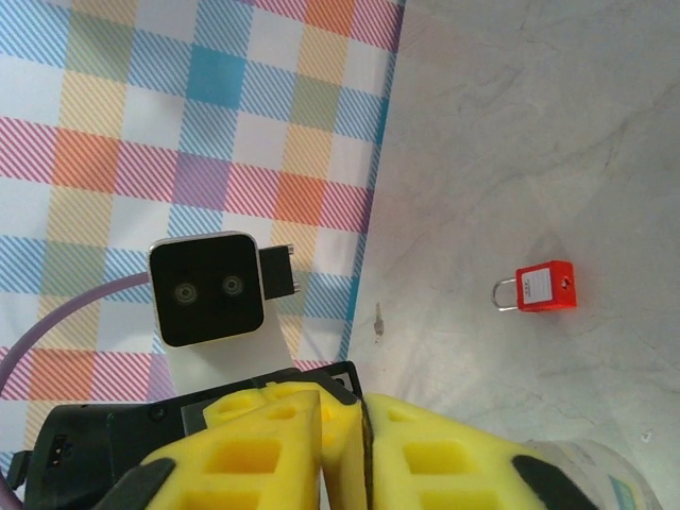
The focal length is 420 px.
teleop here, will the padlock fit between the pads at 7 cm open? Yep.
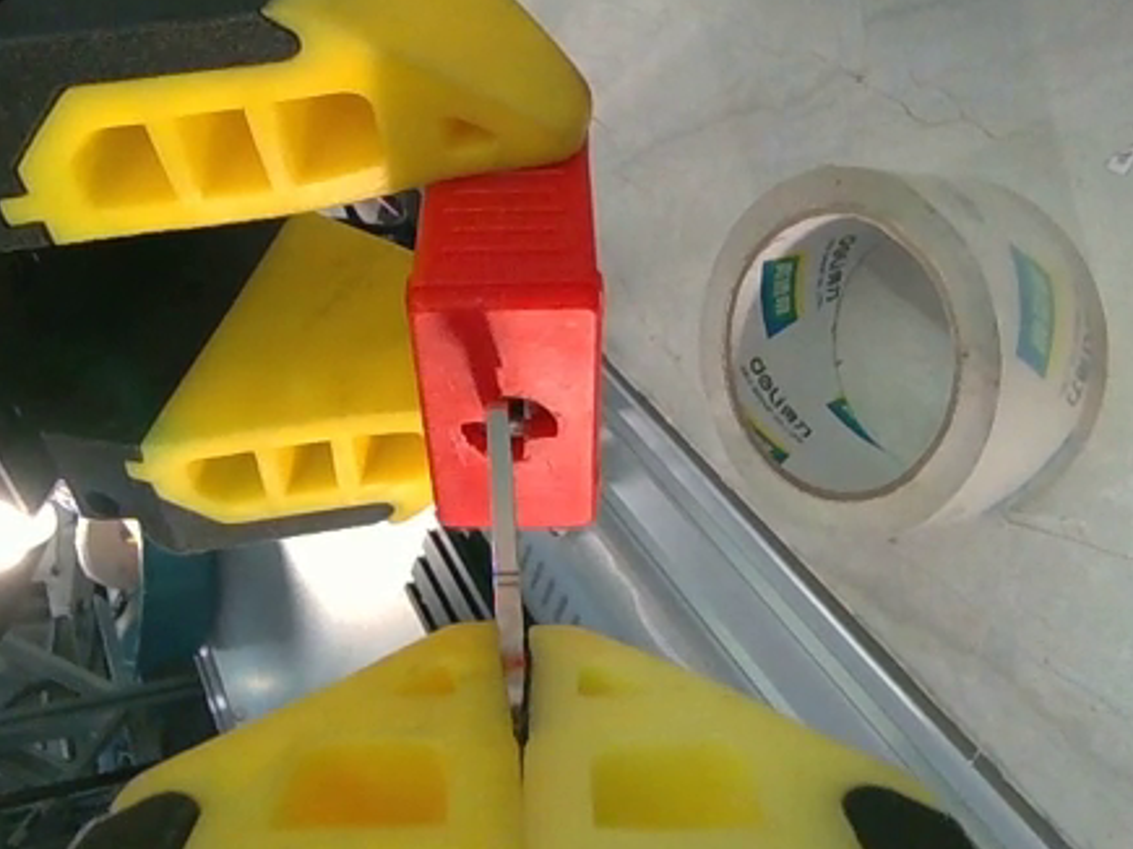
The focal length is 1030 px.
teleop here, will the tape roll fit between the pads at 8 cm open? Nope.
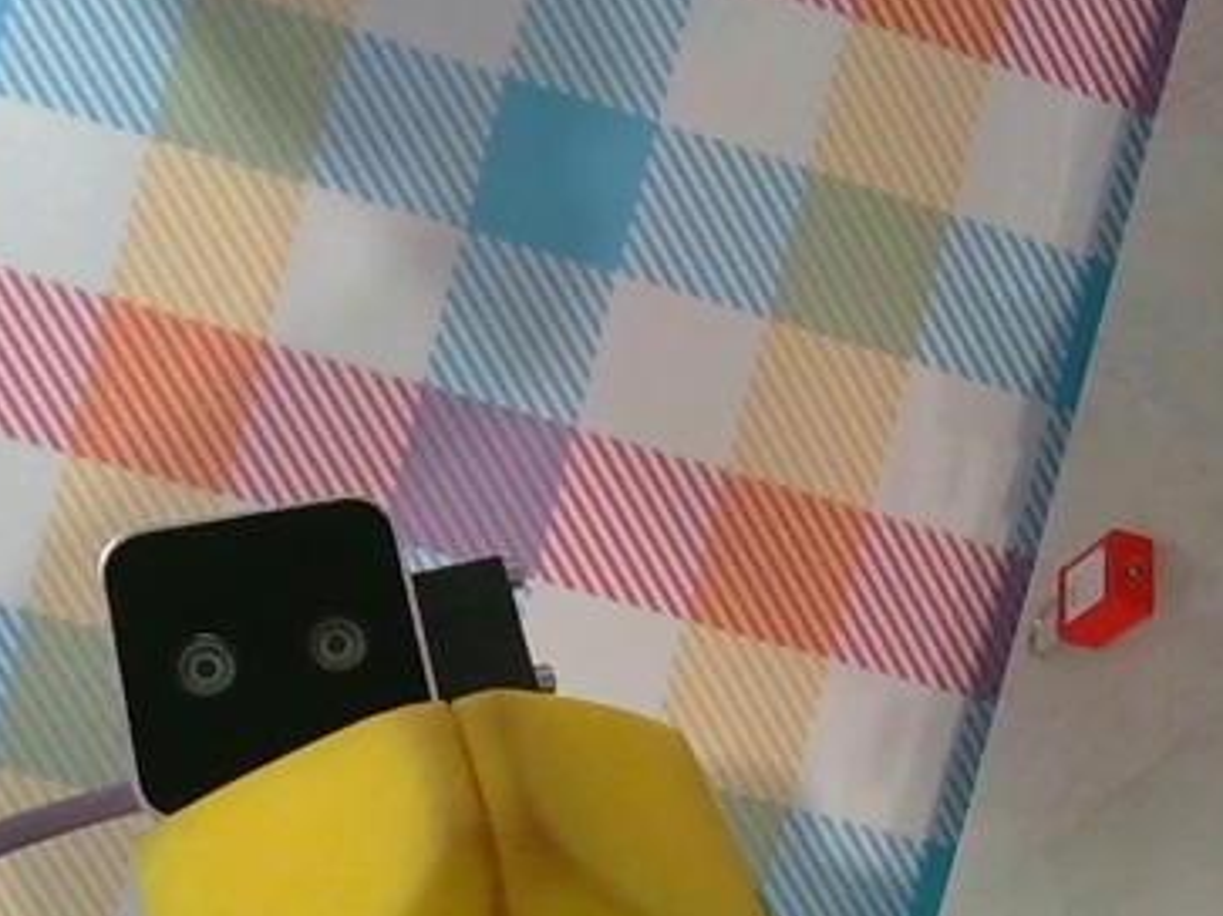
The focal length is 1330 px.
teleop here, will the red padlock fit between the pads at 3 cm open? Nope.
